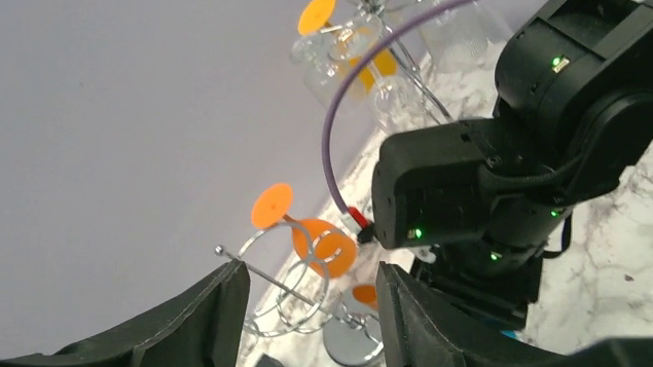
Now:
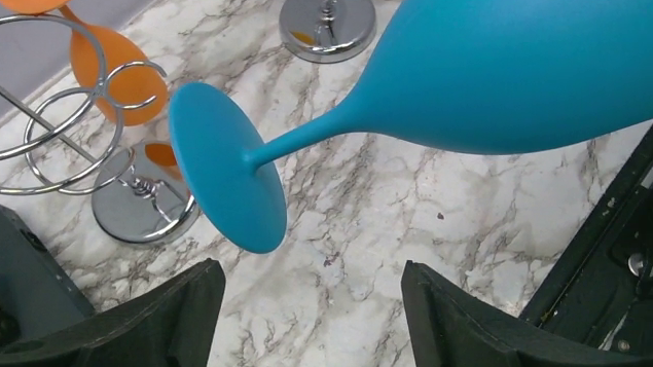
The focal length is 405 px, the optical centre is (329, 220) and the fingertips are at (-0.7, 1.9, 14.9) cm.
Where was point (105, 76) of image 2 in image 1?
[311, 246]
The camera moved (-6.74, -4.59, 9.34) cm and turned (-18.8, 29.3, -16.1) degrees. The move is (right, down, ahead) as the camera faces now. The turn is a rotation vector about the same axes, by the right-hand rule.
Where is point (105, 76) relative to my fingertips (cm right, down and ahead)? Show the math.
Same point in image 1: (311, 246)
Lens distortion: small, but the point shifts too little to triangulate reliably
Depth ≈ 30.1 cm
Right of the camera ≈ -16.9 cm
Down from the camera ≈ -10.8 cm
From the fingertips = (right, down, depth) - fingertips = (-16.9, -10.8, 30.1) - (-0.7, 1.9, 14.9) = (-16.2, -12.7, 15.2) cm
If I closed now, would that point be between the fingertips? no
